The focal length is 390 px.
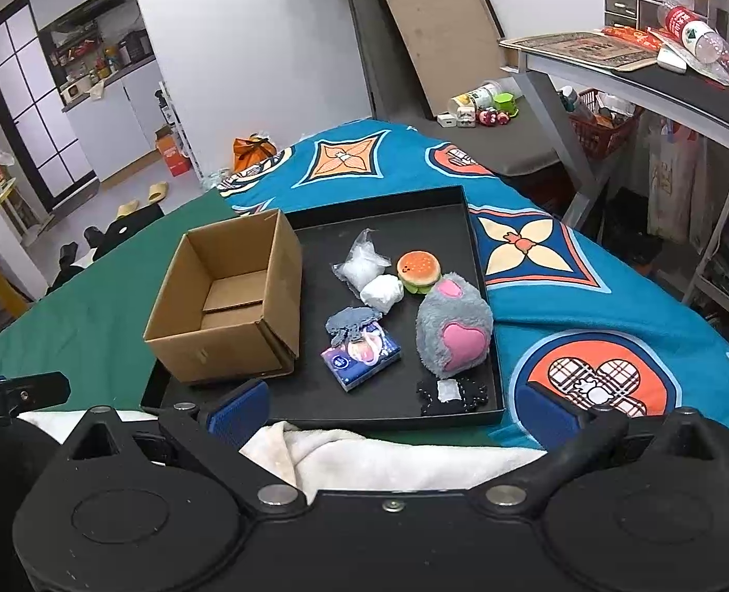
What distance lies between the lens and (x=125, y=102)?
211.4 centimetres

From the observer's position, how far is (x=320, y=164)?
2.526 ft

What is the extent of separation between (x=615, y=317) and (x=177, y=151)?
2356 millimetres

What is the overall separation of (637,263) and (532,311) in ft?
1.642

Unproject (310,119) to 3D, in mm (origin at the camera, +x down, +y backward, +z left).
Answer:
(-864, -1766, 276)

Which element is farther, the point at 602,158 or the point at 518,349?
the point at 602,158

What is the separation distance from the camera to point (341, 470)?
0.315m

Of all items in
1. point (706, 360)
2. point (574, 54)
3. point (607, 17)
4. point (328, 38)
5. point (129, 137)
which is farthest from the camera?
point (129, 137)

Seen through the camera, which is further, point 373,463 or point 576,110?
point 576,110

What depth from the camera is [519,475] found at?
0.197ft

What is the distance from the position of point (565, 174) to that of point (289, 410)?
2.336 ft

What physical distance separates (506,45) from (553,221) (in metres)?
0.264

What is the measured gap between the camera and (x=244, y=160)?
61.27 inches

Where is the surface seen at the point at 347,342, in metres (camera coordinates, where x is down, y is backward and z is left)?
(0.050, -0.417, 0.019)

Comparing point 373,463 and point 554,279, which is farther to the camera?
point 554,279

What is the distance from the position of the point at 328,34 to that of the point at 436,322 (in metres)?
1.727

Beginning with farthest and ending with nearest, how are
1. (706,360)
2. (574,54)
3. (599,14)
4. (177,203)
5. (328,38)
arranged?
1. (177,203)
2. (328,38)
3. (599,14)
4. (574,54)
5. (706,360)

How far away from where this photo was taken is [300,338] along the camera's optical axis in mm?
464

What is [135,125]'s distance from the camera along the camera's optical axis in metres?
2.254

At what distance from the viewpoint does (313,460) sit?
1.068ft

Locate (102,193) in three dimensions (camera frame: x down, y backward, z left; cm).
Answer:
(-76.5, -241.6, 202.3)

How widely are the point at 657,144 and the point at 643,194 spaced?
9.64 inches

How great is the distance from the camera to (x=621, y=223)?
723mm
